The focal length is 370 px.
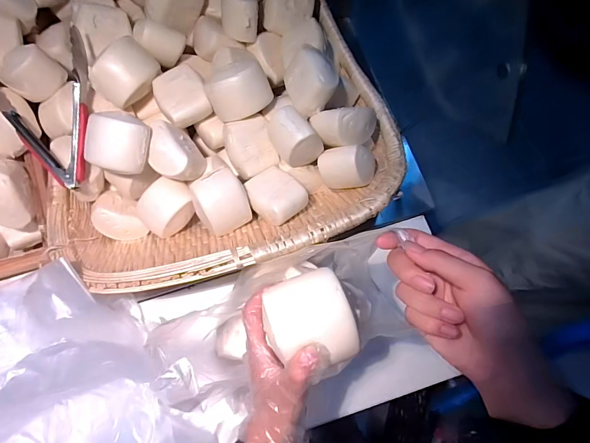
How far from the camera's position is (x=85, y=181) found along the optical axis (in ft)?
1.626

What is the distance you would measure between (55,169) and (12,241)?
15.8cm

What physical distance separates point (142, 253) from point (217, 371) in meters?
0.196

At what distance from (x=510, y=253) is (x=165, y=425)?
67.9 cm

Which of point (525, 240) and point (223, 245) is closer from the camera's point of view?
point (223, 245)

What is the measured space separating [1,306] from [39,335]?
0.137 meters

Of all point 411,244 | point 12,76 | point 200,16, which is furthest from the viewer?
point 200,16

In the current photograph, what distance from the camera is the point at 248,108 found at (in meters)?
0.507

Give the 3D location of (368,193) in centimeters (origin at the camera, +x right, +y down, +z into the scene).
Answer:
(10.3, -4.0, 52.4)

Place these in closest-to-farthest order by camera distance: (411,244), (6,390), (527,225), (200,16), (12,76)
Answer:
1. (411,244)
2. (6,390)
3. (12,76)
4. (200,16)
5. (527,225)

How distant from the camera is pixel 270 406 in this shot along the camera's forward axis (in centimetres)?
31.7

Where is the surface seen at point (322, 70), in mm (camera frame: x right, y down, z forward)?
(36, -198, 486)

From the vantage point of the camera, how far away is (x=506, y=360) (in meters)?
0.266

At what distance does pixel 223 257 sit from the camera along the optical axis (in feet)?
1.527

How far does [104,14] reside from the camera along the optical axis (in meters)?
0.519

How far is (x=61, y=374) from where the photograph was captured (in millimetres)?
465

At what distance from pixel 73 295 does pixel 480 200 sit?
1.146 meters

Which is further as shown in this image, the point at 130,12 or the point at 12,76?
the point at 130,12

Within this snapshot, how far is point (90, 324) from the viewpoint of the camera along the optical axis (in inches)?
18.30

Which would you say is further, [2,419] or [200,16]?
[200,16]

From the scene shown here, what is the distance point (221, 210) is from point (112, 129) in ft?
0.550

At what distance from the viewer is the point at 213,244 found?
504 mm

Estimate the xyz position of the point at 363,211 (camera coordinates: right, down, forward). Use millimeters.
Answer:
(89, -13, 492)
